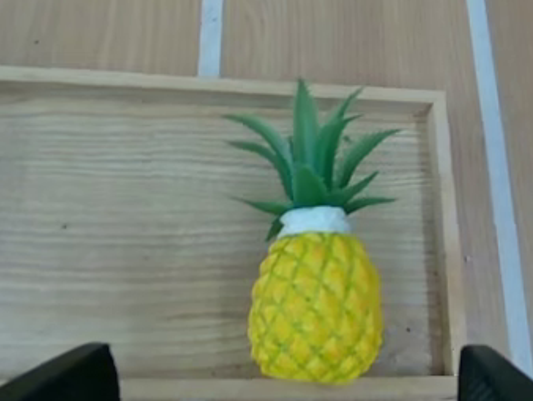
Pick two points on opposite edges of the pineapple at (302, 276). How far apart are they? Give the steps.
Real size ≈ 11.7 cm
Opposite edges: (295, 379), (314, 103)
Size in the image = √((314 - 295)² + (379 - 103)²) = 277 px
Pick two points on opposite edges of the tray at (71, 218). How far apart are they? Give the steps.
Real size ≈ 15.7 cm
Opposite edges: (160, 76), (160, 398)
Size in the image = 398 - 76 = 322 px
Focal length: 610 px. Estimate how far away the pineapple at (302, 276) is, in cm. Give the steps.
Distance from the camera = focal length × real size / size in the image = 610 × 11.7 / 277 = 25.8 cm
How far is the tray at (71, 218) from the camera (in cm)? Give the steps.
Distance from the camera = focal length × real size / size in the image = 610 × 15.7 / 322 = 29.7 cm
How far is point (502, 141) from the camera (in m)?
0.36
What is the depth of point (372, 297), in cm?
25.4
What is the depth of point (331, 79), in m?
0.35
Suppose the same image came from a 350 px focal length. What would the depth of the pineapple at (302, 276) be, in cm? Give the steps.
Distance from the camera = focal length × real size / size in the image = 350 × 11.7 / 277 = 14.8 cm
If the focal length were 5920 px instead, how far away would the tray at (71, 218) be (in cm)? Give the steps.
Distance from the camera = focal length × real size / size in the image = 5920 × 15.7 / 322 = 288.6 cm
